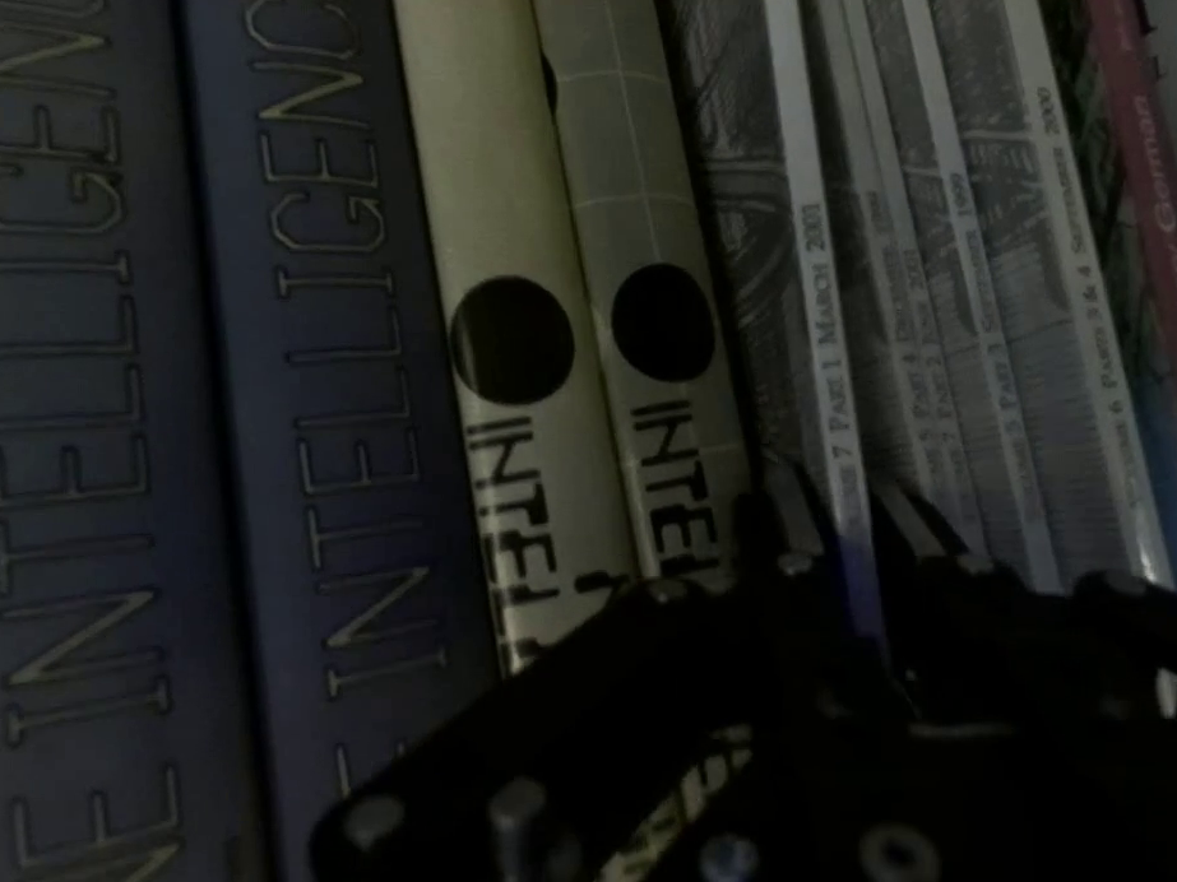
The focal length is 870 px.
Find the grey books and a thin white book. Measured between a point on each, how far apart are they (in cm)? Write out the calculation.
Grey books: at (320, 283), depth: about 14.3 cm
Thin white book: at (818, 256), depth: about 14.1 cm
Gap across the image: about 8.1 cm
Depth gap = 14.3 - 14.1 = 0.2 cm
Straight-line distance = sqrt(gap across the image^2 + depth gap^2) = sqrt(8.1^2 + 0.2^2) = 8.1 cm
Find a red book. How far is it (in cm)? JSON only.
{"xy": [1173, 272], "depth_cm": 14.6}
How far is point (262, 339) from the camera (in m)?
0.138
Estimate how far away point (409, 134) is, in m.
0.157
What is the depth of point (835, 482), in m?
0.140
